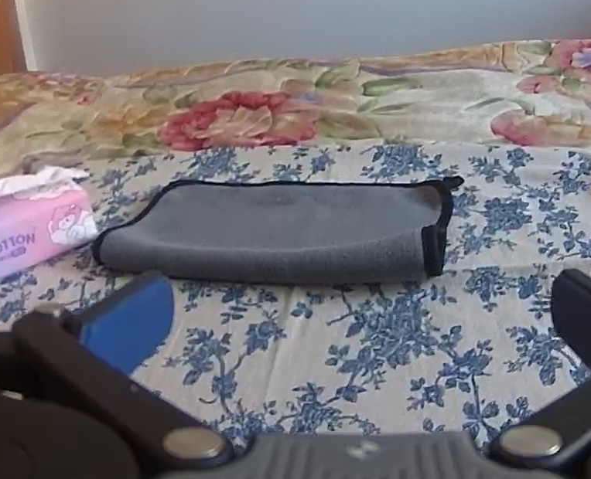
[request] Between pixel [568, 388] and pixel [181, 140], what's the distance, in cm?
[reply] As the crow flies, pixel [568, 388] to pixel [181, 140] is 66.0 cm.
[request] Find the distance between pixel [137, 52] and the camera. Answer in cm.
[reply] Pixel [137, 52] appears at a camera distance of 191.5 cm.
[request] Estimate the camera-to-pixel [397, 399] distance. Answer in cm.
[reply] Relative to the camera, pixel [397, 399] sits at a depth of 32.8 cm.
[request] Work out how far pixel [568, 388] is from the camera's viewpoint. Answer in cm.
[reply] From where the picture was taken, pixel [568, 388] is about 31.0 cm away.
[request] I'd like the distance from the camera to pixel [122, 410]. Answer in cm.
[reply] The z-distance from the camera to pixel [122, 410] is 6.9 cm.
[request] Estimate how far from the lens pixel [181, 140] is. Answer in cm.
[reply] Pixel [181, 140] is at a depth of 83.0 cm.
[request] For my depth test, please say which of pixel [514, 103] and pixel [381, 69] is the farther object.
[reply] For pixel [514, 103] versus pixel [381, 69], the deeper object is pixel [381, 69].
